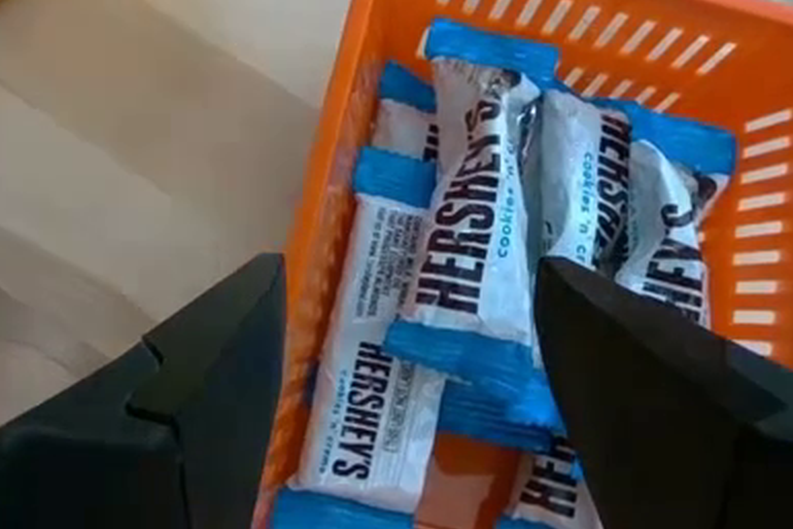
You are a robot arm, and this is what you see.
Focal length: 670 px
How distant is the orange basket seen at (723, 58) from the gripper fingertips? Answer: 0.109 m
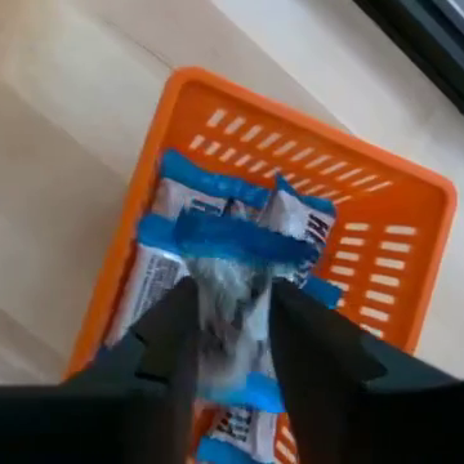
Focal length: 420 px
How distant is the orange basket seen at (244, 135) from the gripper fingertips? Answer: 0.071 m
